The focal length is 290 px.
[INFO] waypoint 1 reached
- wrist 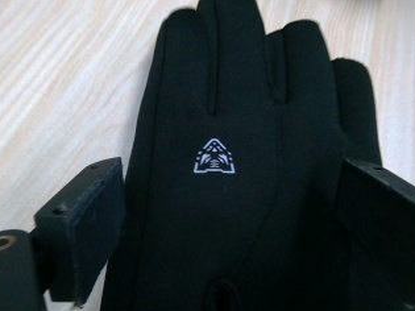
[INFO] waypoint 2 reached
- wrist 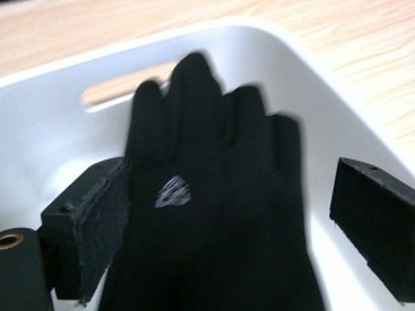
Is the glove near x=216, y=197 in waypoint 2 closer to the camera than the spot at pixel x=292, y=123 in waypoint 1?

no

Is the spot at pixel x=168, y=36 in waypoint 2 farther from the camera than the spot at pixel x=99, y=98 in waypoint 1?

yes

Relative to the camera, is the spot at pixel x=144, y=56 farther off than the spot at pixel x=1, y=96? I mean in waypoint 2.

yes

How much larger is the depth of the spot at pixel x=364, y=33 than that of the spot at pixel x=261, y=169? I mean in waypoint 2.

around 152 mm

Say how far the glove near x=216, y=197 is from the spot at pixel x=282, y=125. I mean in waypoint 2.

around 75 mm

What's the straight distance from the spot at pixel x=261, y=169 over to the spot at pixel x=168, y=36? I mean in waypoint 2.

around 109 mm

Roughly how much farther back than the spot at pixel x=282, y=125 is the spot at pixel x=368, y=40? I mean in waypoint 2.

around 133 mm

